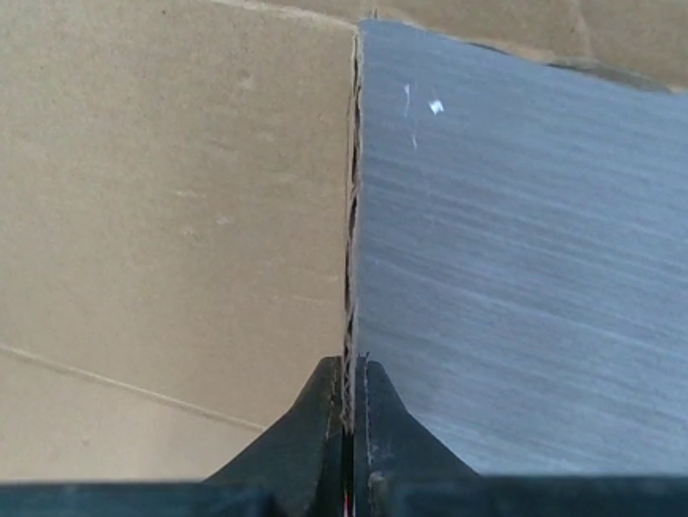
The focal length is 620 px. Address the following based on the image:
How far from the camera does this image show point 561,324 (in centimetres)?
31.5

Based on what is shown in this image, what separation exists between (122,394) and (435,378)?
0.163 m

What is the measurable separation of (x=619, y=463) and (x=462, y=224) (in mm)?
143

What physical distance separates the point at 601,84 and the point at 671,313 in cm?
13.0

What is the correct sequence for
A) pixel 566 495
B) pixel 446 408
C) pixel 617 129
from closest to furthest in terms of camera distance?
pixel 566 495, pixel 446 408, pixel 617 129

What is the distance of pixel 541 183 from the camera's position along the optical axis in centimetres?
33.4

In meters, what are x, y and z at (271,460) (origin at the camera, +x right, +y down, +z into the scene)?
(-0.010, 0.028, 0.084)

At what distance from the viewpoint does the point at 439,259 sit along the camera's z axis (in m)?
0.328

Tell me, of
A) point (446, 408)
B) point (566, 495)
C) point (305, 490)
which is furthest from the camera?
point (446, 408)

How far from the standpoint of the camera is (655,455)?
0.968ft

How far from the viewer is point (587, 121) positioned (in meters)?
0.340

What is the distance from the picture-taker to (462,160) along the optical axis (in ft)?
1.117

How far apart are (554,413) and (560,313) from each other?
0.167 feet

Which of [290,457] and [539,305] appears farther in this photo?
[539,305]

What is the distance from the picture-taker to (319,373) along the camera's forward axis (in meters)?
0.129

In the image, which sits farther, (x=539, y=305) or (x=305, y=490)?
(x=539, y=305)

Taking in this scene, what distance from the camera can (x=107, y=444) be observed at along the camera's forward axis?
318 millimetres

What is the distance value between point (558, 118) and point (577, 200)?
1.89 inches

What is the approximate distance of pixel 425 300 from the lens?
32.4 centimetres

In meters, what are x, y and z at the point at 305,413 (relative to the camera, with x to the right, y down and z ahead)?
(-0.007, 0.026, 0.105)

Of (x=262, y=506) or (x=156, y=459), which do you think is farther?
(x=156, y=459)

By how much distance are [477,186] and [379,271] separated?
71 mm

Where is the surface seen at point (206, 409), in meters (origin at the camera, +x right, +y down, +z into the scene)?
(-0.069, 0.077, 0.312)
